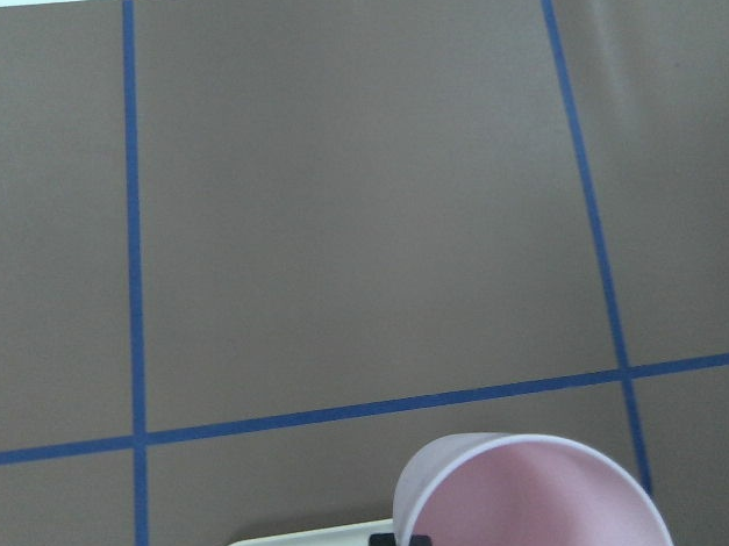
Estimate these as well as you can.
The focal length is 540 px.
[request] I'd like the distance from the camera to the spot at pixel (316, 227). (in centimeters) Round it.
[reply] Approximately 49 cm.
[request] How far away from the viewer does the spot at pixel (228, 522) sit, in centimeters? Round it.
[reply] It's roughly 43 cm from the lens.
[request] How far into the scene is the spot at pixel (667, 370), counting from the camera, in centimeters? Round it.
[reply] The depth is 52 cm.
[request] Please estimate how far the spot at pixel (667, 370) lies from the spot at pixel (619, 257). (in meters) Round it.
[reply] Somewhere around 0.12 m.
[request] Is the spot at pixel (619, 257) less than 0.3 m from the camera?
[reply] nope
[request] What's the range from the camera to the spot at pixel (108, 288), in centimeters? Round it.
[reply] That's 45 cm.
